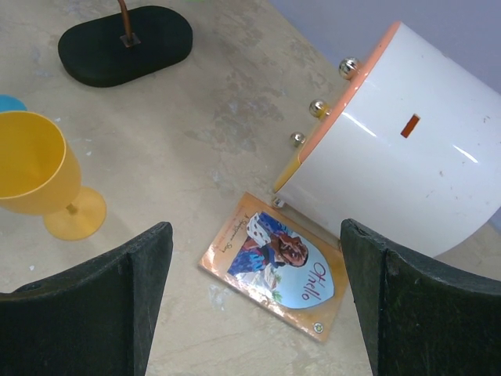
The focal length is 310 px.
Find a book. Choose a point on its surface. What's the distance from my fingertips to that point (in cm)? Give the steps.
Where the fingertips would meet: pixel (253, 224), depth ≈ 15.0 cm
Book: pixel (272, 260), depth ≈ 43.4 cm
Forward = object depth − fingertip depth = 43.4 − 15.0 = 28.4 cm
Right of the fingertips ≈ 2.4 cm
Down from the fingertips ≈ 8.0 cm
Distance = √(forward² + right² + down²) = √(28.4² + 2.4² + 8.0²) = 29.6 cm
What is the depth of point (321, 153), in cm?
28.7
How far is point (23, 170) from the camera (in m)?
0.316
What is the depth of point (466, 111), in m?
0.276
